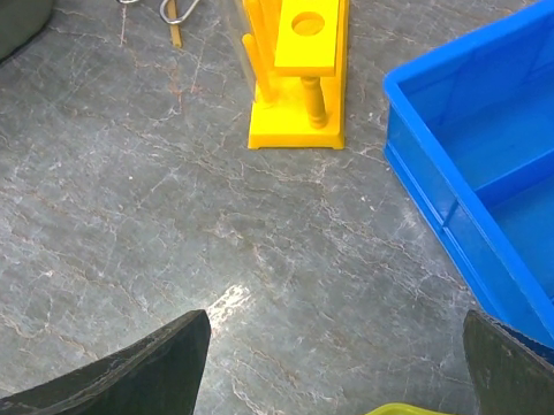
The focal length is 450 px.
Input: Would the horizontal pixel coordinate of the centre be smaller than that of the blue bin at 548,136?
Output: Yes
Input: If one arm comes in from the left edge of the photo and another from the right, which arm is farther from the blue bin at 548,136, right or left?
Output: Left
